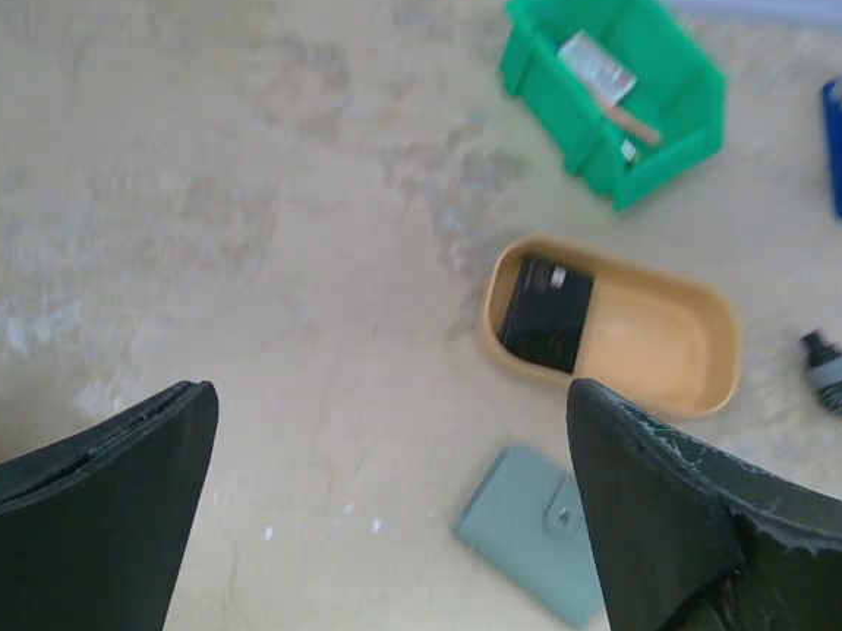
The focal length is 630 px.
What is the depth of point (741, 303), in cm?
51.7
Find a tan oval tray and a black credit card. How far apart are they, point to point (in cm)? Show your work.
Tan oval tray: at (661, 337), depth ~ 49.2 cm
Black credit card: at (544, 319), depth ~ 46.3 cm
Offset in the image plane ~ 9.9 cm
Depth offset = 49.2 - 46.3 = 2.9 cm
Straight-line distance = sqrt(offset in the image plane**2 + depth offset**2) = sqrt(9.9**2 + 2.9**2) = 10.3 cm
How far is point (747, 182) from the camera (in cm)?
55.7
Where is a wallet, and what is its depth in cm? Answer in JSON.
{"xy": [523, 520], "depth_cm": 41.8}
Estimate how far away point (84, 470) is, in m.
0.09
